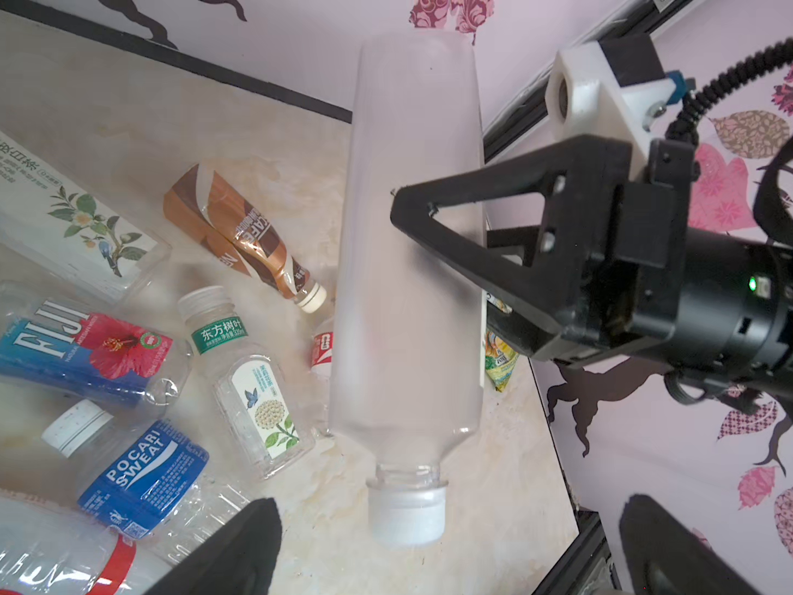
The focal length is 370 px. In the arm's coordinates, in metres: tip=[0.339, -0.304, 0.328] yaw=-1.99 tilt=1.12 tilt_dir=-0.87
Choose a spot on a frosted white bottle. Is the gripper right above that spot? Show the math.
Frosted white bottle: pixel (405, 284)
Where the gripper would land: (204, 517)
Gap right in the picture ≈ 0.000 m
Gap up in the picture ≈ 0.078 m
Picture right, in the arm's axes = (cos(yaw), sin(yaw)) = (cos(-1.99), sin(-1.99)) = (-0.407, -0.913)
Picture up, in the arm's axes = (-sin(yaw), cos(yaw)) = (0.913, -0.407)
Move = gap right × picture right + gap up × picture up = 0.000 × (-0.407, -0.913) + 0.078 × (0.913, -0.407) = (0.071, -0.032) m
Target = tip + move = (0.339, -0.304) + (0.071, -0.032) = (0.410, -0.336) m
Distance to move = √(0.071² + (-0.032)²) = 0.078 m
Lined up (within 0.02 m)? 0.078 ≥ 0.02, so no
